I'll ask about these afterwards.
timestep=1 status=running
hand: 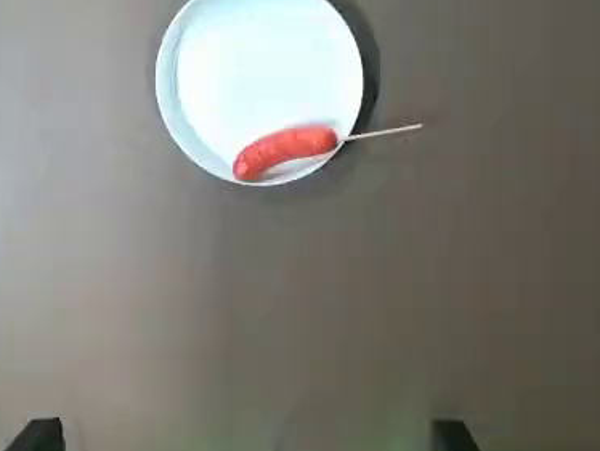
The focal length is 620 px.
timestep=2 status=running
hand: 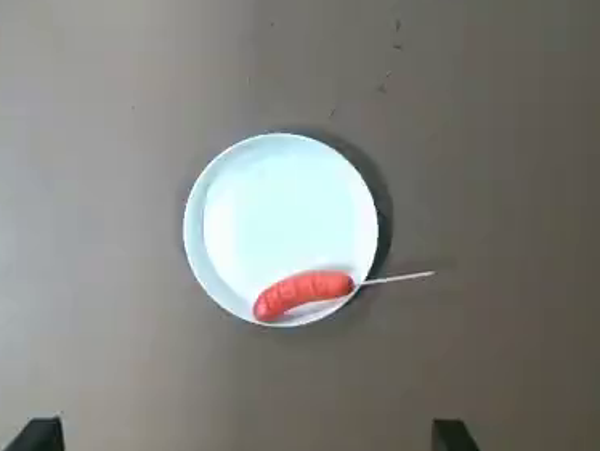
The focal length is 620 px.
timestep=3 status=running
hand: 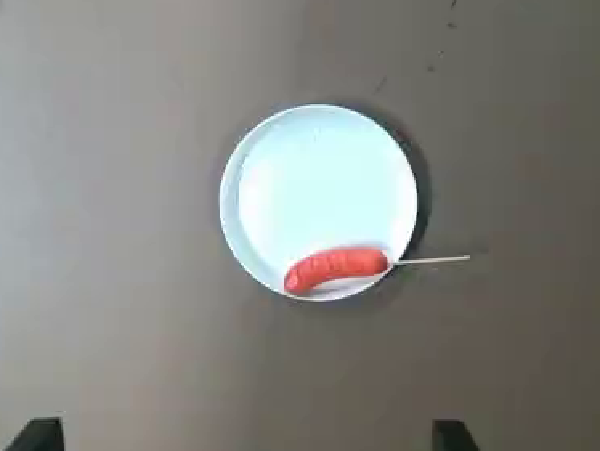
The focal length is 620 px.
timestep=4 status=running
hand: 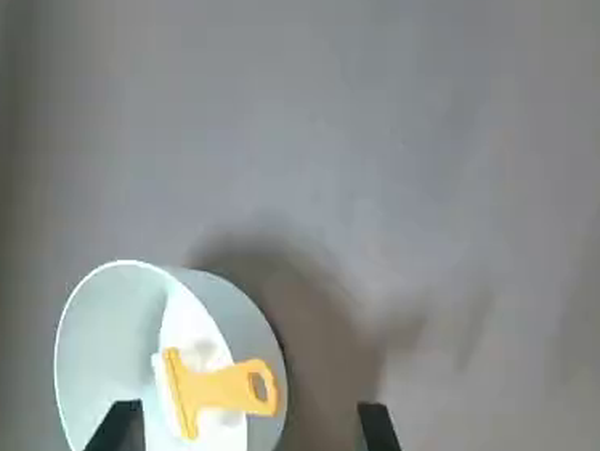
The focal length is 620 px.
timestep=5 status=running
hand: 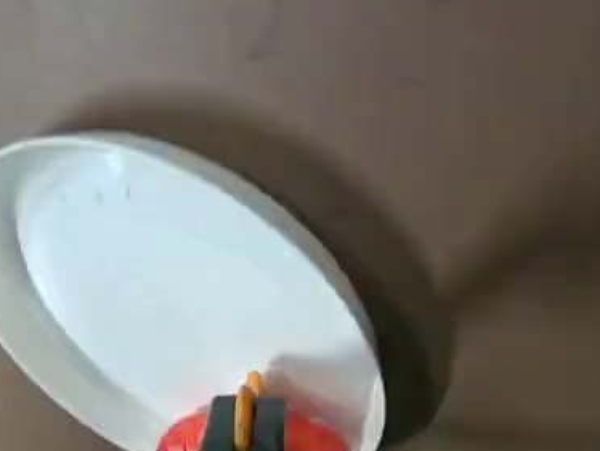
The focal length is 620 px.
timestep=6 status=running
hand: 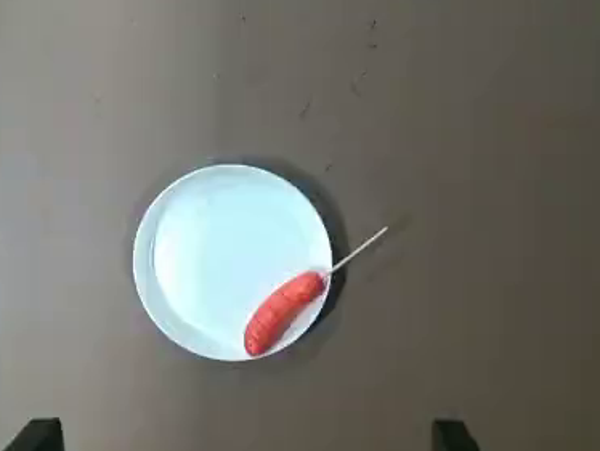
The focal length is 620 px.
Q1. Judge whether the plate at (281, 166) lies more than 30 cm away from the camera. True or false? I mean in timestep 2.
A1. True

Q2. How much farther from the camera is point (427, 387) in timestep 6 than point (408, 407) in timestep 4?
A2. 36.5 cm

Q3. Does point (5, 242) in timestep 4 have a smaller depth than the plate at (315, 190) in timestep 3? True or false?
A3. True

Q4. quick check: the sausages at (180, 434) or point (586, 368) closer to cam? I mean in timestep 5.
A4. Point (586, 368)

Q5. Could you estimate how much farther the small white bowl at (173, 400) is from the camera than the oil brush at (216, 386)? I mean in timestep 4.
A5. 4.7 cm

